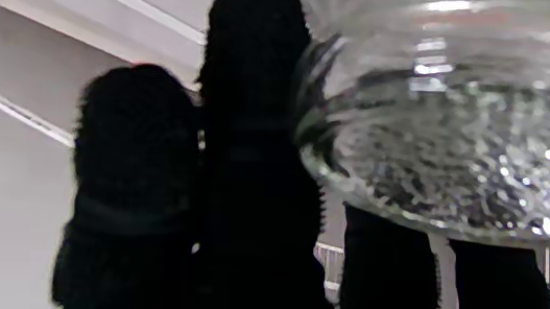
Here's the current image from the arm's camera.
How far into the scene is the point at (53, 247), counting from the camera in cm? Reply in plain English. The distance from the camera to the point at (53, 247) is 34.6cm.
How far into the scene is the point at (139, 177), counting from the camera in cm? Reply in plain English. The distance from the camera to the point at (139, 177) is 7.4cm.
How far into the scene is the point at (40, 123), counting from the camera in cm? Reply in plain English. The distance from the camera to the point at (40, 123) is 34.5cm.
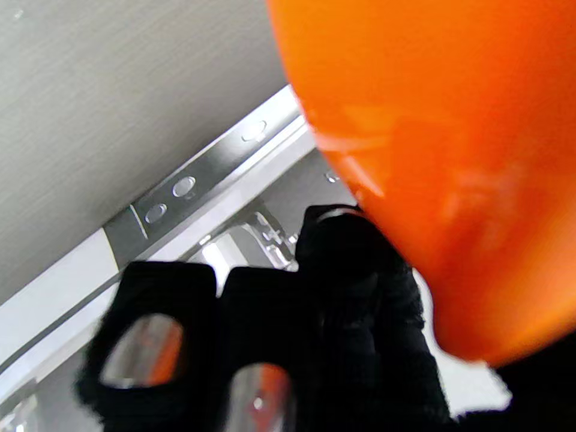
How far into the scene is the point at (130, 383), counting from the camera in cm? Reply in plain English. The distance from the camera to the point at (130, 383) is 6.6cm.
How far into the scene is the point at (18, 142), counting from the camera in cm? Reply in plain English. The distance from the camera to the point at (18, 142) is 24.3cm.
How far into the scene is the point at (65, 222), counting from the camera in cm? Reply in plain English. The distance from the camera to the point at (65, 222) is 33.1cm.
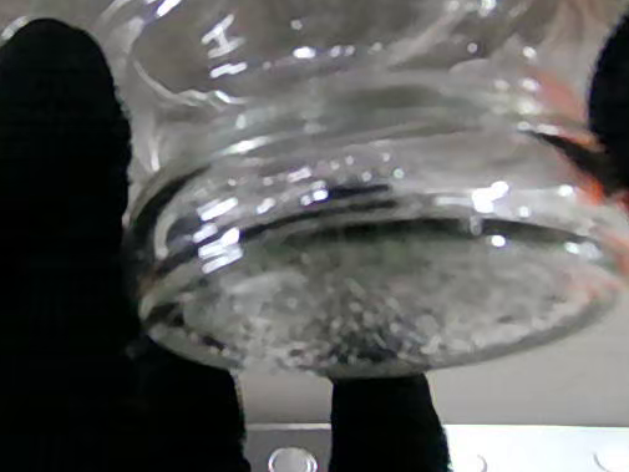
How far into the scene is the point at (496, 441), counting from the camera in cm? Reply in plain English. The distance from the camera to the point at (496, 441) is 46.1cm.
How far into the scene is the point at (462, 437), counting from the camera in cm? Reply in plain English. The distance from the camera to the point at (462, 437) is 45.5cm.
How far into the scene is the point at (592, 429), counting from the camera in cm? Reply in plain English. The distance from the camera to the point at (592, 429) is 48.0cm.
